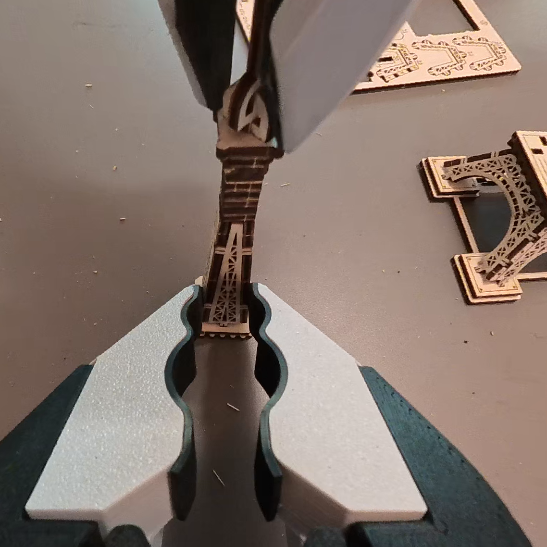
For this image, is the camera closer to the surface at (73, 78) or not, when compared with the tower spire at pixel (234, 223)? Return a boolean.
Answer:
False
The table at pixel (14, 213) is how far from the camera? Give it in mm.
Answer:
Estimated at 171 mm.
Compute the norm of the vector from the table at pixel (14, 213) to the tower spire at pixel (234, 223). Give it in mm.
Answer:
Best guess: 125 mm.
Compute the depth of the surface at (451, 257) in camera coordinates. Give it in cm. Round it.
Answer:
20 cm, roughly.
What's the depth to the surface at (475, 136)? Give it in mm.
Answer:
The depth is 251 mm.
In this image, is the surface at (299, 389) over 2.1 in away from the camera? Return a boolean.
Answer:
True
